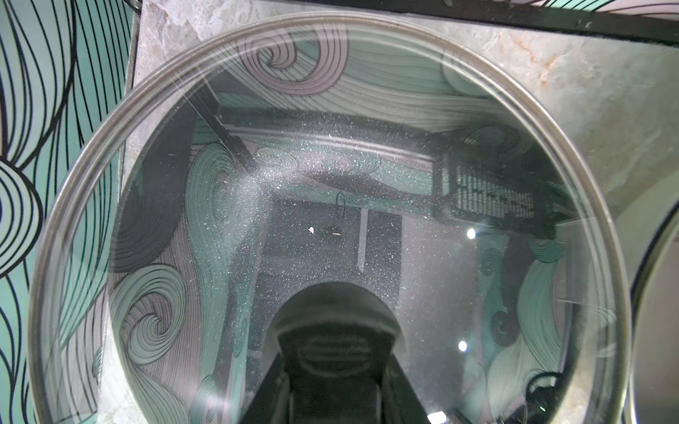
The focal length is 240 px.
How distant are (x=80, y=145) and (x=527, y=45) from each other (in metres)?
0.477

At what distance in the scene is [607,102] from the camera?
0.752 feet

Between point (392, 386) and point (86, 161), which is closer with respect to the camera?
point (392, 386)

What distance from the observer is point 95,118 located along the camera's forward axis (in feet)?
0.888

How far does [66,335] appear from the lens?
0.935ft

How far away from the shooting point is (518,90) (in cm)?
12.6

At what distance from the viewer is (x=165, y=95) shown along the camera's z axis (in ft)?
0.433

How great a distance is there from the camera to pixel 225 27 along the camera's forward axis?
0.842 feet

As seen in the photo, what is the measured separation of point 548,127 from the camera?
12.5cm

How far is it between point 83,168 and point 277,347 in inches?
5.50

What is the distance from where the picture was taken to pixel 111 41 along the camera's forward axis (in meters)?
0.274

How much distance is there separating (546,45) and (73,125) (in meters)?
0.491

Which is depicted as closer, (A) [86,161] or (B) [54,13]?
(A) [86,161]

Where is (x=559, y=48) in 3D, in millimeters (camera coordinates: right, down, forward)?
(220, -154, 232)

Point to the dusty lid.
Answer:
(331, 175)

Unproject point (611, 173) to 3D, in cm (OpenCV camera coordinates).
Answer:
(26.7, -3.9, 22.9)

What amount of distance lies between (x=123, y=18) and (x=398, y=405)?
43.4 centimetres

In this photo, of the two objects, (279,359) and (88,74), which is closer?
(279,359)
